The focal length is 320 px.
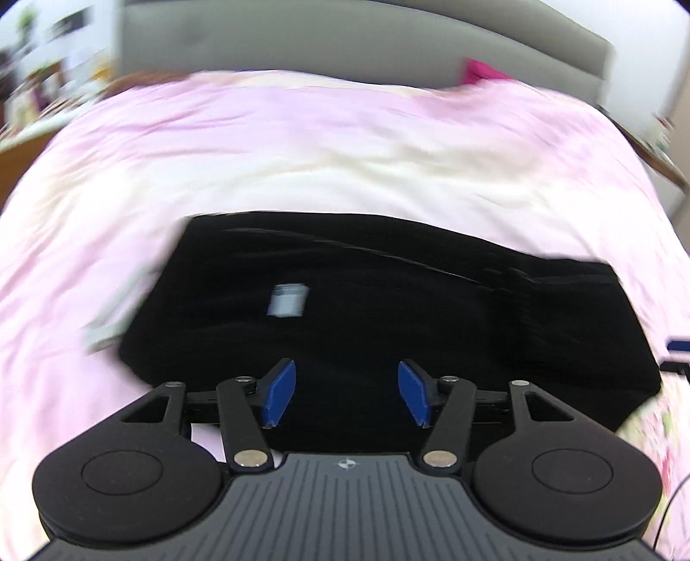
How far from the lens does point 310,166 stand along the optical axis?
0.43 m

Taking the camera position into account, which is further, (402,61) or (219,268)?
(402,61)

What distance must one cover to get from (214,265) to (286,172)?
20.2 cm

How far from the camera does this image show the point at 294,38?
0.70 metres

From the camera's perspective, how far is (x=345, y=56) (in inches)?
29.43

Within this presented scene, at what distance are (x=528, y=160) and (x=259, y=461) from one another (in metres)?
0.66

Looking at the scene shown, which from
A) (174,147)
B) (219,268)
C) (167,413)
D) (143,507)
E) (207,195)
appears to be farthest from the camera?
(174,147)

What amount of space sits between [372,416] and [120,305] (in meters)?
0.26

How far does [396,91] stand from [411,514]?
87.5cm

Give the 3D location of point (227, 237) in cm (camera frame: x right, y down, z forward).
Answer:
(-11.6, -4.7, 29.2)

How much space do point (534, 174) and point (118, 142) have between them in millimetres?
784

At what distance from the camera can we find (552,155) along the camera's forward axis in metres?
0.57

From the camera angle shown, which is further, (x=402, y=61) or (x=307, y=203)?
(x=402, y=61)

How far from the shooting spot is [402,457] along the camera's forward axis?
0.06m

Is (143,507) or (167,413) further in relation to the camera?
(167,413)

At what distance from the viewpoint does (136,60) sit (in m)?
0.66

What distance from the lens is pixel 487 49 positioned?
0.76m

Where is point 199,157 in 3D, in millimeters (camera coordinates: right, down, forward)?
(-230, -199, 429)

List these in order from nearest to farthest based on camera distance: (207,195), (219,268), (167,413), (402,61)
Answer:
(167,413)
(219,268)
(207,195)
(402,61)

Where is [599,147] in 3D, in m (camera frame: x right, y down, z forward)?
(0.727, -0.406, 0.657)

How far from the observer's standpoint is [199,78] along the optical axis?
0.60 metres

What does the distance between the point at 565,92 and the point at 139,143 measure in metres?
1.34

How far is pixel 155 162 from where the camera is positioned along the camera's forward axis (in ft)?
1.36
